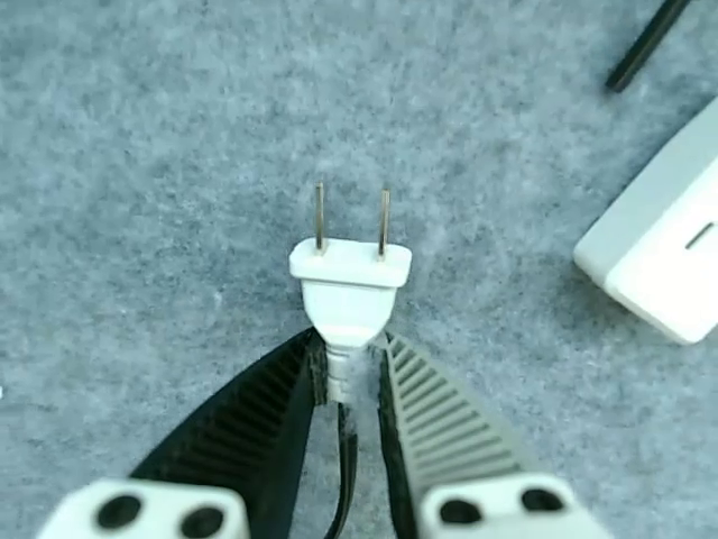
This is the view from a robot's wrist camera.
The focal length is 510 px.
**Question:** I'm trying to figure out if the spot at pixel (643, 258) or the spot at pixel (631, 368) is closer to the camera. Which?
(1) the spot at pixel (631, 368)
(2) the spot at pixel (643, 258)
**Answer:** 2

**Question:** Depth to the spot at pixel (224, 108), please.
(1) 24.0cm
(2) 11.4cm
**Answer:** 2

**Question:** Range to the spot at pixel (282, 305)?
(1) 25.4cm
(2) 13.3cm
(3) 7.0cm
**Answer:** 2

**Question:** need distance the spot at pixel (598, 138) to the spot at pixel (631, 368)
(1) 6.5cm
(2) 9.8cm
**Answer:** 1

**Question:** How far off is the spot at pixel (471, 110) from whoever took this picture?
(1) 11.2cm
(2) 7.0cm
(3) 17.9cm
(4) 28.7cm
**Answer:** 1

**Question:** How much is the distance from the spot at pixel (643, 258) to the spot at pixel (282, 305)?
(1) 8.5cm
(2) 4.0cm
(3) 5.8cm
**Answer:** 1

**Question:** What's the depth of the spot at pixel (358, 299) in this frame?
(1) 18.4cm
(2) 11.4cm
**Answer:** 2

**Question:** At what distance from the camera does the spot at pixel (598, 138) appear?
(1) 11.4cm
(2) 21.1cm
(3) 38.9cm
**Answer:** 1

